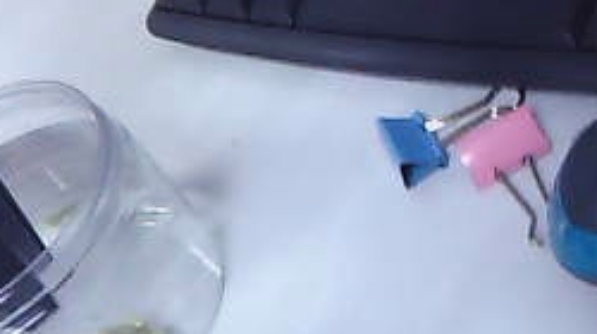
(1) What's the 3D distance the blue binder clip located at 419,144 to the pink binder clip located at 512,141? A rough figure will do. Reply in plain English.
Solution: Straight-line distance, the blue binder clip located at 419,144 to the pink binder clip located at 512,141: 3 centimeters.
